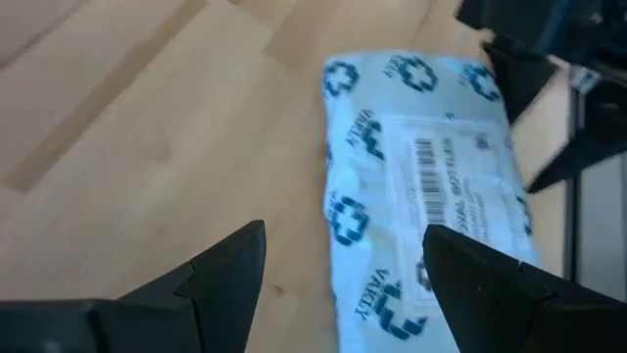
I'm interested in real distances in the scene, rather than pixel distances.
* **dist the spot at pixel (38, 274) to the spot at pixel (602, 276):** 37.2 cm
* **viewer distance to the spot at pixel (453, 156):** 17.3 cm
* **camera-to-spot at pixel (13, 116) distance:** 14.2 cm
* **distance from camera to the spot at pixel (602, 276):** 25.6 cm
